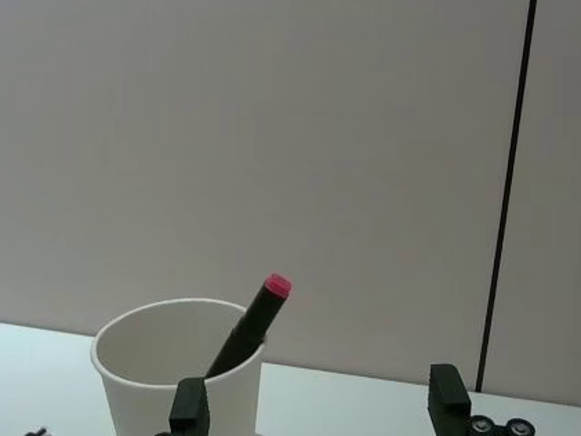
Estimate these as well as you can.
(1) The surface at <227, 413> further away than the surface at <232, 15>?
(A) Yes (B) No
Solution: B
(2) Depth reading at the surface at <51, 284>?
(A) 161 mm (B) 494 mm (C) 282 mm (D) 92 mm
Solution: B
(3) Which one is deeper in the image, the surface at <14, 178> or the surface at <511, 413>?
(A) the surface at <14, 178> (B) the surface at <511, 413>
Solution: A
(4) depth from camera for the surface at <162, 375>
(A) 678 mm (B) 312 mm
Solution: B
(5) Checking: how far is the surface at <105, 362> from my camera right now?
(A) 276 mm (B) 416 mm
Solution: A
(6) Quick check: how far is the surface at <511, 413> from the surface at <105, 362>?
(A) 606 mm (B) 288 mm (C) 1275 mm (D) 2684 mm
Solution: B
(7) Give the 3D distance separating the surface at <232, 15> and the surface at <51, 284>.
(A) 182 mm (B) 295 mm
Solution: B
